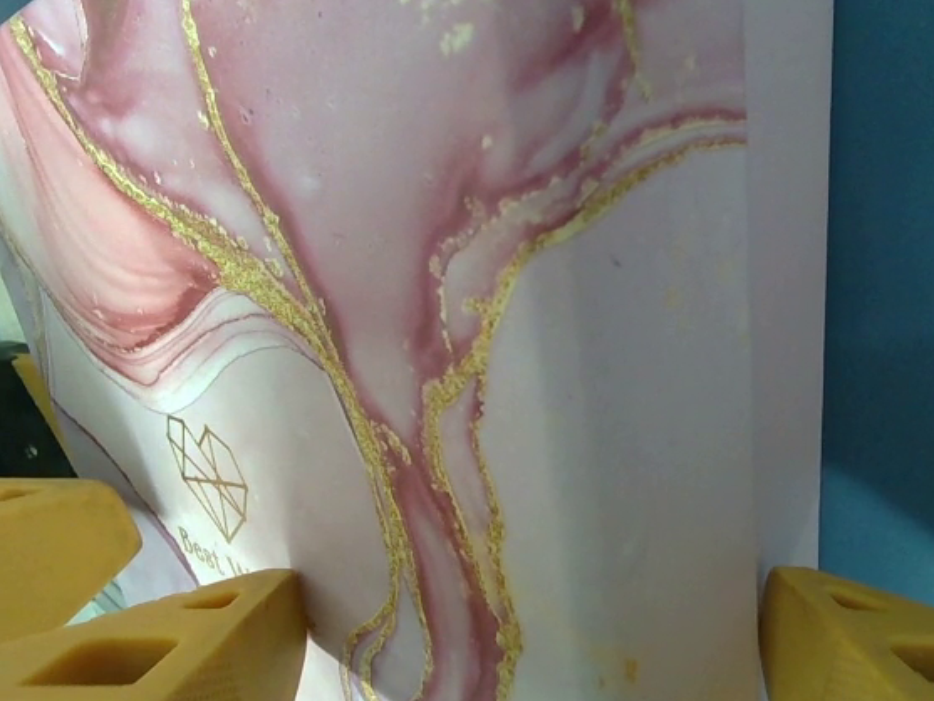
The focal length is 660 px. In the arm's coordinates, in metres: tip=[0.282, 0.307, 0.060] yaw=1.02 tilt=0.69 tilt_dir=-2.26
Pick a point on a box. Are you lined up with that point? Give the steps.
Box: pixel (550, 299)
Where the gripper would land if it went straight down: (534, 599)
Error right in the picture ≈ 0.020 m
Error up in the picture ≈ 0.053 m
Picture right, in the arm's axes = (cos(yaw), sin(yaw)) = (cos(1.02), sin(1.02)) = (0.523, 0.852)
Picture up, in the arm's axes = (-sin(yaw), cos(yaw)) = (-0.852, 0.523)
Move = error right × picture right + error up × picture up = 0.020 × (0.523, 0.852) + 0.053 × (-0.852, 0.523) = (-0.035, 0.045) m
Target = tip + move = (0.282, 0.307) + (-0.035, 0.045) = (0.247, 0.352) m
Distance to move = √((-0.035)² + 0.045²) = 0.057 m
Lined up (within 0.02 m)? 0.057 ≥ 0.02, so no
